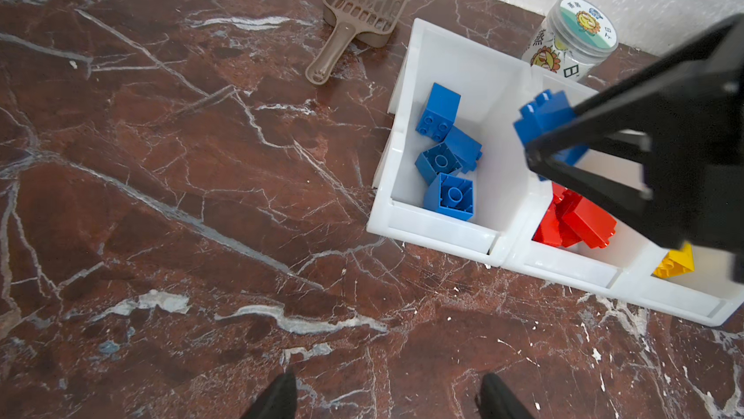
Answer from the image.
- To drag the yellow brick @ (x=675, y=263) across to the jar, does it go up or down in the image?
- Up
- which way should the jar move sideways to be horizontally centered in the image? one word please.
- Left
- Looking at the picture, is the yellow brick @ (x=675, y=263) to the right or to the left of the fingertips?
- Right
